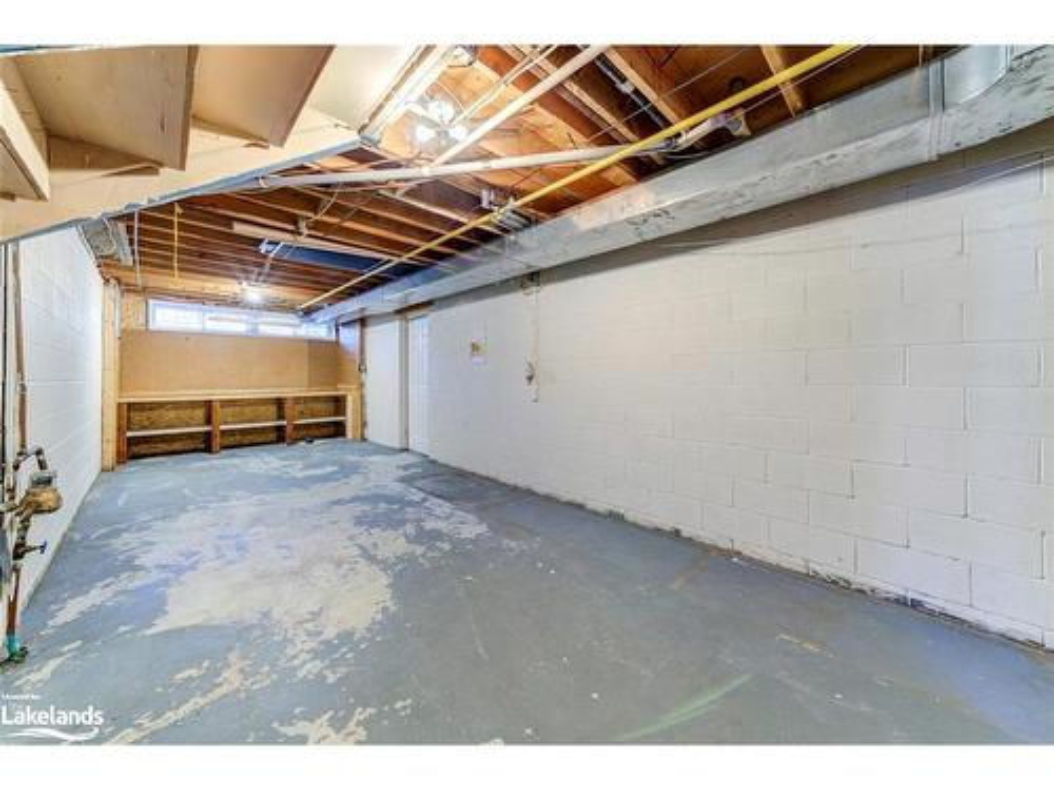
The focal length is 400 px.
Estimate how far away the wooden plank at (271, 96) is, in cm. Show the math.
Opposite edges: (196, 64), (327, 64)
True size ≈ 36.4 cm
Apparent size = 327 - 196 = 131 px
Distance from the camera = focal length × true size / apparent size = 400 × 36.4 / 131 = 111.1 cm
